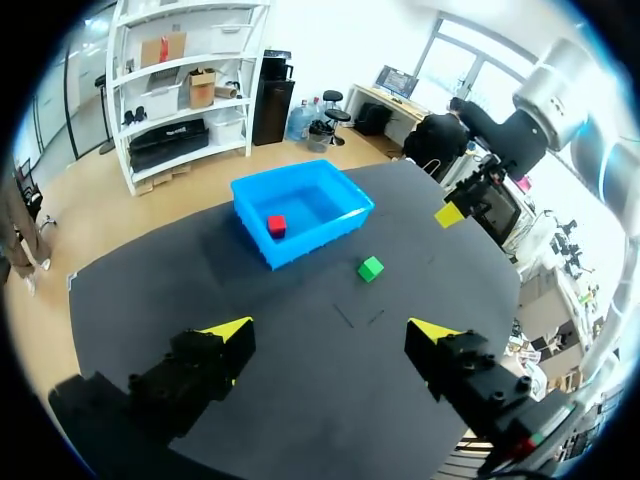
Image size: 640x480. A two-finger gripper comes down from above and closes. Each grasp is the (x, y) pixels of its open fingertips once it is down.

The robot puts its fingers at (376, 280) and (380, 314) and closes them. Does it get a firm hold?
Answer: No

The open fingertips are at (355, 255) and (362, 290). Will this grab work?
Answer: No

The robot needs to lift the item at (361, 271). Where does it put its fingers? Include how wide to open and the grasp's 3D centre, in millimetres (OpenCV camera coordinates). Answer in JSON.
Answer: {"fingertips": [[367, 257], [371, 288]], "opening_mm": 66, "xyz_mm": [72, 50, 379]}

